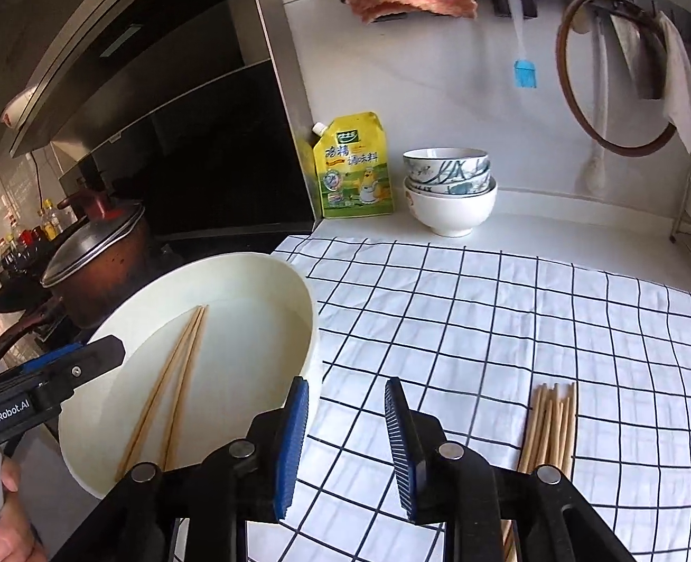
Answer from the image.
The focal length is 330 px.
Seen from the camera, point 193,374 lies at a depth of 294 millimetres.
The distance from point 292,95 to point 565,218 is 477 millimetres.
Point 473,201 lies at roughly 381 millimetres from the camera.
Seen from the camera, point 104,212 lies at a depth of 386 millimetres.
Point 292,95 lies at roughly 446 millimetres from the camera.
